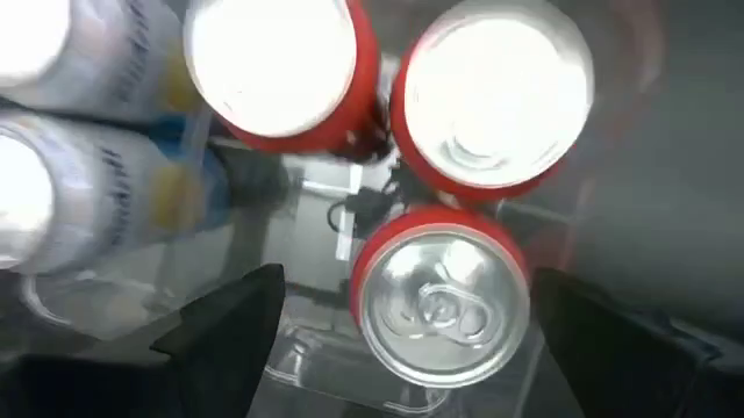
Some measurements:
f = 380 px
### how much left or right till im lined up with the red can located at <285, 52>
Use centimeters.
left by 3.9 cm

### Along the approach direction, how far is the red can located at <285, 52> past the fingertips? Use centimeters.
3.6 cm

